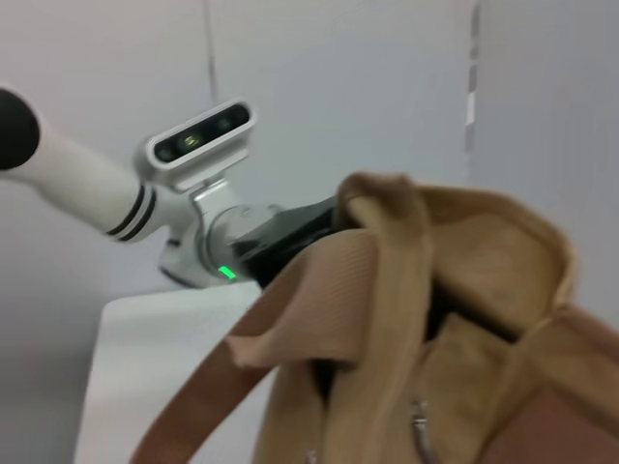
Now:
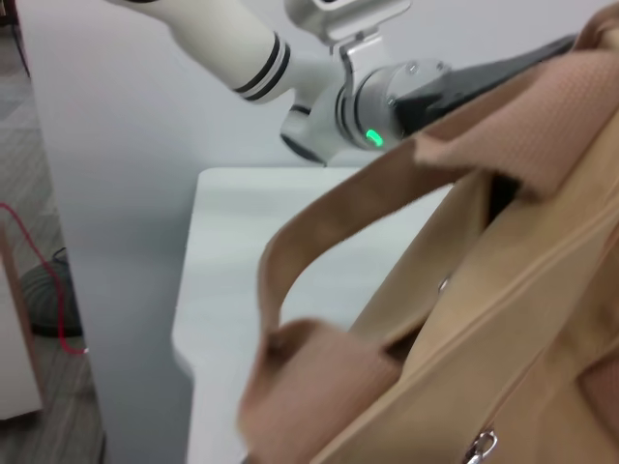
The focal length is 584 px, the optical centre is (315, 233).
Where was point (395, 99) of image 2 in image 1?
[233, 240]
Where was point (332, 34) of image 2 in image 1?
[179, 185]
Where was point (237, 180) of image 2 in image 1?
[142, 308]
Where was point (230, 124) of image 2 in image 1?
[132, 254]
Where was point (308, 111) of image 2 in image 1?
[179, 245]
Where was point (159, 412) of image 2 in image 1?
out of view
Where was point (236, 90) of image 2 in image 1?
[108, 233]
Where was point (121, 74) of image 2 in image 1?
[16, 220]
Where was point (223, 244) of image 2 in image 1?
[126, 378]
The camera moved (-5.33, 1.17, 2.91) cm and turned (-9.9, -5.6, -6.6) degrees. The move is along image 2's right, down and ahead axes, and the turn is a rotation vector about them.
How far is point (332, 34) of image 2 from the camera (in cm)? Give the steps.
Match in image 1: (179, 185)
Lens distortion: small
Without the rotation = (179, 185) rotated by (9.9, 5.6, 6.6) degrees = (247, 70)
Shift in x = 247 - 332 = -85 px
Pixels from centre = 247 - 315 = -68 px
Depth = (focal length * move right - pixels from centre * move ahead) / shift = (584 * (-5.33) - (-68) * 2.91) / (-85) = (-3112.72 - (-197.88)) / (-85) = -2914.84 / (-85) = 34.3 cm
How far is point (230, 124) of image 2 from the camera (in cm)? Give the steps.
Match in image 1: (132, 254)
Lens distortion: small
Without the rotation = (132, 254) rotated by (9.9, 5.6, 6.6) degrees = (196, 136)
Shift in x = 196 - 230 = -34 px
Pixels from centre = 196 - 315 = -119 px
Depth = (focal length * move right - pixels from centre * move ahead) / shift = (584 * (-5.33) - (-119) * 2.91) / (-34) = (-3112.72 - (-346.29)) / (-34) = -2766.43 / (-34) = 81.4 cm
